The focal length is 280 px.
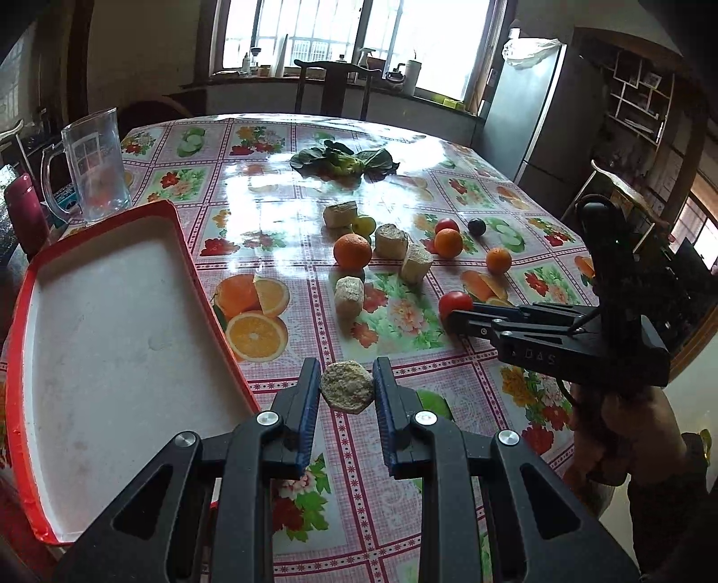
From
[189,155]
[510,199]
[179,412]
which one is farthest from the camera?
[510,199]

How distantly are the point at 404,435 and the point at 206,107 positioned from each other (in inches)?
70.01

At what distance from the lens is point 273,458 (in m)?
0.07

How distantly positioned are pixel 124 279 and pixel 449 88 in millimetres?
2059

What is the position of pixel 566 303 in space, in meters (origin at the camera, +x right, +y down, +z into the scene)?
(0.303, 0.012, 0.289)

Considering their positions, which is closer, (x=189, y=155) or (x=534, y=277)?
(x=534, y=277)

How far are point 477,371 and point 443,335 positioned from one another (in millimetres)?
45

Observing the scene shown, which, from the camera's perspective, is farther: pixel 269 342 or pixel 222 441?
pixel 269 342

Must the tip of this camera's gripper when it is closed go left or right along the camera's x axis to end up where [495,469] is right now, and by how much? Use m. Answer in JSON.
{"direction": "right", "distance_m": 0.042}

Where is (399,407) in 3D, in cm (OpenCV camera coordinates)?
(1.8, 3.7, 8.5)

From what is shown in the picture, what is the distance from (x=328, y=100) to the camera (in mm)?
1221

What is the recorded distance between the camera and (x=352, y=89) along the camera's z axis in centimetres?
122.8

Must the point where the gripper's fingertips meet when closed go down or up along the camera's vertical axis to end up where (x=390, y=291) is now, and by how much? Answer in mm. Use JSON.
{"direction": "up", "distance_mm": 38}

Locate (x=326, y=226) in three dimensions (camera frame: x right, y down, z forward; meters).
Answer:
(-0.021, -0.078, 0.313)

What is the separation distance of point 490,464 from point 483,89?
6.893 ft

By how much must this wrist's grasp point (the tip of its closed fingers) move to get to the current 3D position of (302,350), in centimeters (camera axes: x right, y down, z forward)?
(-3.1, 0.6, 6.9)

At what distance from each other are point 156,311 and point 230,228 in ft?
0.43

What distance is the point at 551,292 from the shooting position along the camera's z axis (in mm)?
302

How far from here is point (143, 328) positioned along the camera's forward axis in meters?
0.18

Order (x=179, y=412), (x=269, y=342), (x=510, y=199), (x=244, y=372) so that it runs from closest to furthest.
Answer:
(x=179, y=412) → (x=244, y=372) → (x=269, y=342) → (x=510, y=199)

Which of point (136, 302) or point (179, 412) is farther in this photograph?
point (136, 302)

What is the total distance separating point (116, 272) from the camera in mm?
207

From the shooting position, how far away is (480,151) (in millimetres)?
1516

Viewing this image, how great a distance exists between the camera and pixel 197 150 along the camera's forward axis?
37.9 cm

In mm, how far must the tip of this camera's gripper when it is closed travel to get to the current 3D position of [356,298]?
91

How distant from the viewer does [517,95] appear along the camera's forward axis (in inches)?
42.86

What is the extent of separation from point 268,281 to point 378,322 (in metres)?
0.10
